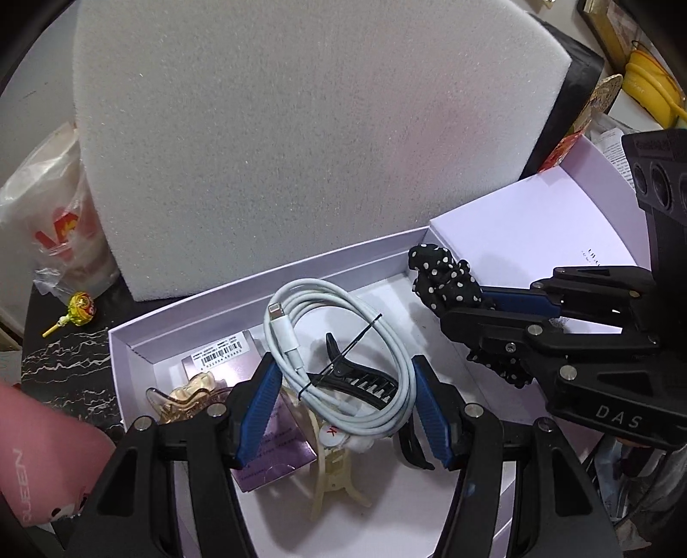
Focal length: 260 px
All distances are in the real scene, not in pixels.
need distance pixel 429,427 to pixel 352,367 Answer: Approximately 0.075 m.
need distance pixel 545,380 to pixel 210,423 Answer: Approximately 0.111 m.
need distance pixel 475,380 to pixel 479,210 Answer: Approximately 0.135 m.
Along the viewing direction, how far away is pixel 210,423? Answer: That's 0.065 m.
Which is the closer of the two, pixel 479,210 or pixel 352,367? Answer: Pixel 352,367 is closer.
What's the range from the camera to pixel 475,380? Answer: 0.180 m.
Estimate the camera's range to pixel 545,380. Answer: Approximately 0.067 m.
the depth at pixel 429,427? Answer: Estimated at 0.082 m.
